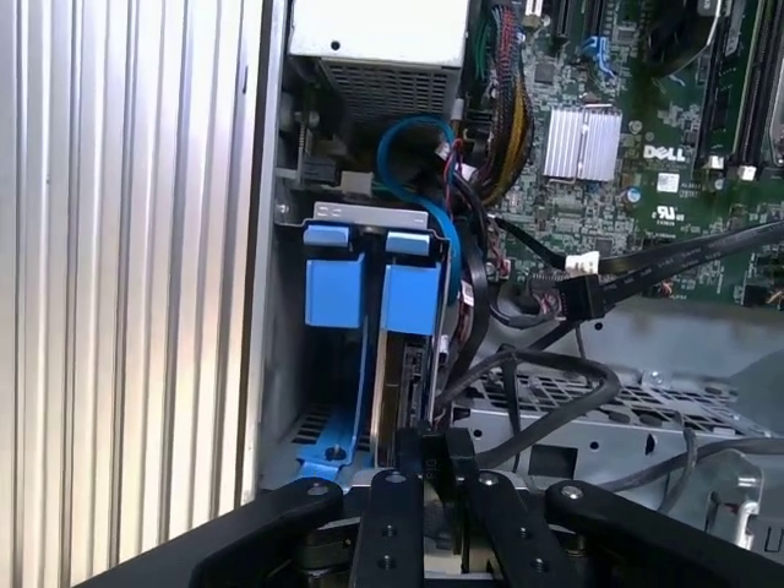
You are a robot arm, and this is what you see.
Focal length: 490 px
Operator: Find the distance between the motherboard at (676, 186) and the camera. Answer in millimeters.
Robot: Roughly 306 millimeters from the viewpoint.
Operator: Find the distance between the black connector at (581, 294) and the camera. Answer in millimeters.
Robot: Roughly 149 millimeters from the viewpoint.
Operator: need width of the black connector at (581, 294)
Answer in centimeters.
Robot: My estimate is 1.2 centimeters.
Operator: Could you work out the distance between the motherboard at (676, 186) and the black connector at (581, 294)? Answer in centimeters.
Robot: About 21.2 centimeters, straight-line.
